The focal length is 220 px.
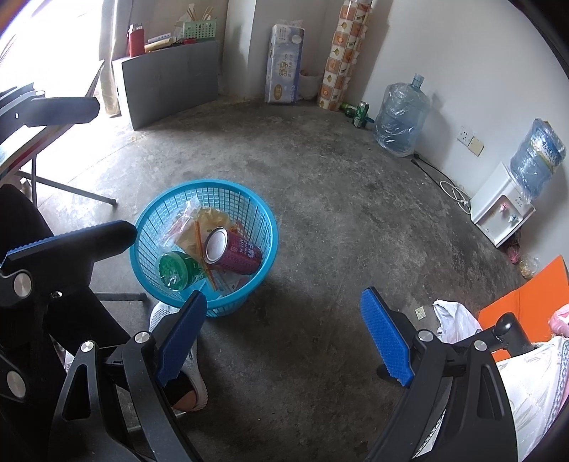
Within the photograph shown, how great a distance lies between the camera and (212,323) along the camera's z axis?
0.430 meters

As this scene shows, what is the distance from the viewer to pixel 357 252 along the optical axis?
1.952ft

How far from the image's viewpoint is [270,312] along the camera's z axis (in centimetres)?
46.6

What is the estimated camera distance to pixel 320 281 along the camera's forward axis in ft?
1.735

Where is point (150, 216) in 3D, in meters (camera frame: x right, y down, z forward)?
(-0.229, -0.031, 0.332)

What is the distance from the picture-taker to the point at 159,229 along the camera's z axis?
1.187 ft

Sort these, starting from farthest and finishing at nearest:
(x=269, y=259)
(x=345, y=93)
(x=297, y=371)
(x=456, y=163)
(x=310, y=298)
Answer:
(x=345, y=93)
(x=456, y=163)
(x=310, y=298)
(x=297, y=371)
(x=269, y=259)

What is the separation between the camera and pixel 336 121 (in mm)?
1098

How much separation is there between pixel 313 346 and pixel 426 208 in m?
0.739

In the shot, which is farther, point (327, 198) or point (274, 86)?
point (274, 86)

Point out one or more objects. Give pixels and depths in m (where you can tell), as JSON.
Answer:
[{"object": "purple can", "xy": [234, 254], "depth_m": 0.328}, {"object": "green bottle", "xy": [176, 269], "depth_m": 0.313}, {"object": "small paper scrap", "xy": [421, 313], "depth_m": 0.505}, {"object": "crumpled white plastic bag", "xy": [455, 320], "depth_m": 0.417}, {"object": "orange mat", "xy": [526, 295]}, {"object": "blue mesh basket", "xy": [142, 231]}]

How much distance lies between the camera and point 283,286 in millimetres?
508

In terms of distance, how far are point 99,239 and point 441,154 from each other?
142.3 centimetres

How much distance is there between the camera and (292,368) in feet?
1.308

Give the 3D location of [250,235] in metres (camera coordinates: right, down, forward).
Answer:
(-0.061, 0.002, 0.434)

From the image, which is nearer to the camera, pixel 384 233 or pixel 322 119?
pixel 384 233

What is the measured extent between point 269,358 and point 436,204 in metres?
0.936

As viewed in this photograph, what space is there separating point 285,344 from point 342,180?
1.969 ft
